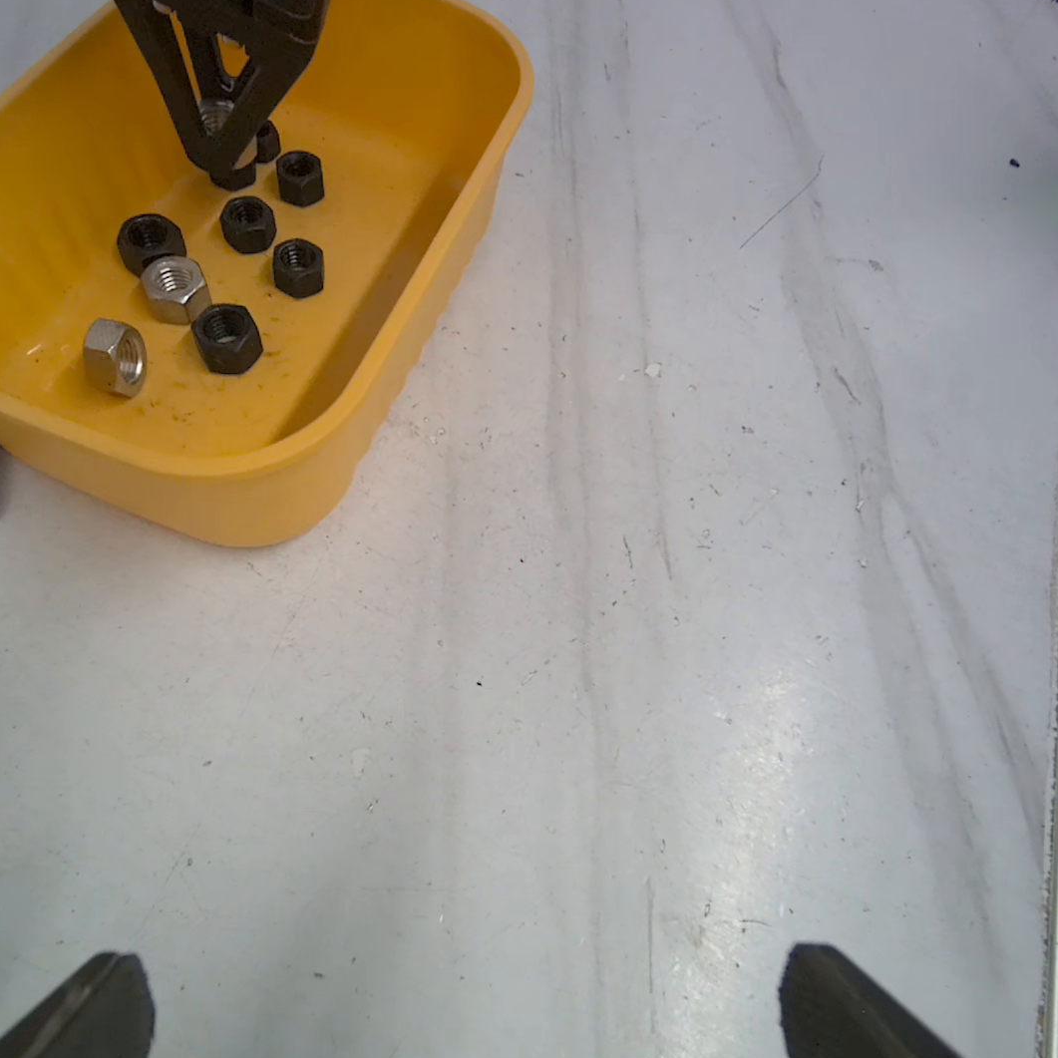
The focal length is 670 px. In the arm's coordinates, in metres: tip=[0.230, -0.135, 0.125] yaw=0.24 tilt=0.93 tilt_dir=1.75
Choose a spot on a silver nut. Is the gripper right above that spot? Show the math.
Silver nut: at (170, 277)
Going straight down, the gripper lands at: (404, 957)
Error right in the picture ~ -0.099 m
Error up in the picture ~ 0.226 m
Picture right, in the arm's axes = (cos(yaw), sin(yaw)) = (cos(0.24), sin(0.24)) = (0.971, 0.238)
Picture up, in the arm's axes = (-sin(yaw), cos(yaw)) = (-0.238, 0.971)
Move = error right * picture right + error up * picture up = -0.099 * (0.971, 0.238) + 0.226 * (-0.238, 0.971) = (-0.150, 0.196) m
New position = tip + move = (0.230, -0.135) + (-0.150, 0.196) = (0.080, 0.061) m
Length of the move = sqrt((-0.150)**2 + 0.196**2) = 0.247 m
Lined up (within 0.02 m)? 0.247 >= 0.02, so no
